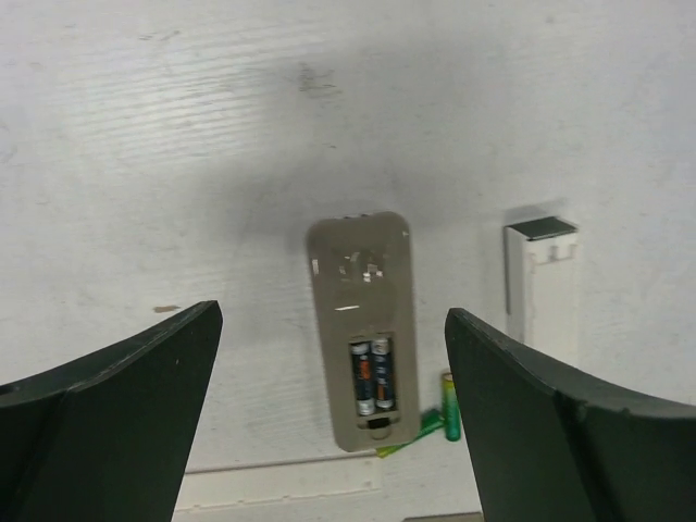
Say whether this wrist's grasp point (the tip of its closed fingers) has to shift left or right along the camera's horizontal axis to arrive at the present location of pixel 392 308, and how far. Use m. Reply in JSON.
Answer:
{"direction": "right", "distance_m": 0.027}

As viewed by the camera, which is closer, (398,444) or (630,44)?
(630,44)

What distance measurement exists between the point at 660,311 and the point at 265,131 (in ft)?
0.804

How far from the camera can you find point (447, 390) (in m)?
0.244

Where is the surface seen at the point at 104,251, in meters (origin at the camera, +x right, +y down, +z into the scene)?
(-0.113, -0.007, 0.199)

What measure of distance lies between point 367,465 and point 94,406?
0.215 metres

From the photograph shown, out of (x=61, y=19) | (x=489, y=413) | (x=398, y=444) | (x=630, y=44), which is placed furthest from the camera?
(x=398, y=444)

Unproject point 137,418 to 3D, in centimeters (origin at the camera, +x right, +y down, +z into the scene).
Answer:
(-4.6, 3.4, 9.4)

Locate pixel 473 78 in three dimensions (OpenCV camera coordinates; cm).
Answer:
(5.8, -8.4, 19.2)

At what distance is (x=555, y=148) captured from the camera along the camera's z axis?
20.8 cm

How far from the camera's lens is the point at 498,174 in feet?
0.685

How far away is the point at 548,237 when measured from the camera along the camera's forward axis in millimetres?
200

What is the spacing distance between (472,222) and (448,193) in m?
0.020

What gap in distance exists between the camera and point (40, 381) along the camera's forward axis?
0.265ft

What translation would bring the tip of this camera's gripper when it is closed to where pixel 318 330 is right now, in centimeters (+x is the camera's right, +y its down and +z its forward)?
(-0.8, 1.4, 5.9)

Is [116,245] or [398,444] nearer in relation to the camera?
[116,245]

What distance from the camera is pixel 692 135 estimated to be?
0.701 feet

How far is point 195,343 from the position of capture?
0.128 metres

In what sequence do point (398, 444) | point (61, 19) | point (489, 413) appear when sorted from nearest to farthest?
point (489, 413)
point (61, 19)
point (398, 444)

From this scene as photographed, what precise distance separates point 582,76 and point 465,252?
0.098 meters

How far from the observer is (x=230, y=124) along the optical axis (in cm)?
18.6

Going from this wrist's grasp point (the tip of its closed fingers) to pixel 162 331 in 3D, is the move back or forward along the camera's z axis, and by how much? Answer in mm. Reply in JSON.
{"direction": "back", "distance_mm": 35}

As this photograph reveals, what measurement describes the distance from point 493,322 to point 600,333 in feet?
0.228

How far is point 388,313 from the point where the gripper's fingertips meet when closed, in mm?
61

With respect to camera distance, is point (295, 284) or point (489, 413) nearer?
point (489, 413)

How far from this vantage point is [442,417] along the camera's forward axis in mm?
251

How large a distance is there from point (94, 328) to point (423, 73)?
0.654 feet
